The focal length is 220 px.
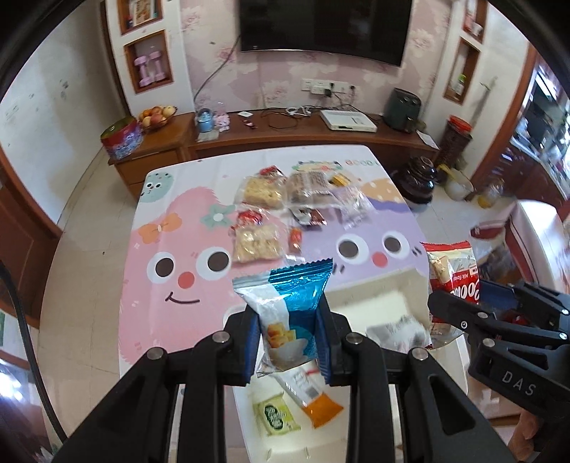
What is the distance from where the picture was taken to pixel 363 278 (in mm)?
377

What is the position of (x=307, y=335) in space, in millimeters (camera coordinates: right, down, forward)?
(12, 48, 103)

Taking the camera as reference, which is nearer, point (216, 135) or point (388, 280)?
point (388, 280)

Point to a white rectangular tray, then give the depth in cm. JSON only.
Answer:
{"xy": [399, 285], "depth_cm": 34.1}

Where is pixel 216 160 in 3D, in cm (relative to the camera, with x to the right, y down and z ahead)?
(-18.3, -22.0, 54.9)

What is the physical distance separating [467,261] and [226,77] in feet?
5.07

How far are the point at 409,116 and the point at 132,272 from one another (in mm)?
1703

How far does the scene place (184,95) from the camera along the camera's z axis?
1057 mm

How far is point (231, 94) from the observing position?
121.9 centimetres

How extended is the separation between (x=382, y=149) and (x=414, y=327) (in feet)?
4.39

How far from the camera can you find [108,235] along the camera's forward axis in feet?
3.93

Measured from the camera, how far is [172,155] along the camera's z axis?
100.3cm

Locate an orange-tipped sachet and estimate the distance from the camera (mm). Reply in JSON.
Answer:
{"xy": [314, 399], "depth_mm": 252}

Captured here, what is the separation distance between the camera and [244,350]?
75 millimetres

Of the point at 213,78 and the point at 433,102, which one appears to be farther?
the point at 433,102

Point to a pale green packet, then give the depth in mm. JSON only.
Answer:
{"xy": [276, 415], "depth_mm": 239}

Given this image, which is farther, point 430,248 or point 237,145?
point 237,145

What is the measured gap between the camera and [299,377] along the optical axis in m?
0.27

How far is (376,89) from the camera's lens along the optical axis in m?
1.24

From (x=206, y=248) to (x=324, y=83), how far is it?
1.43 m
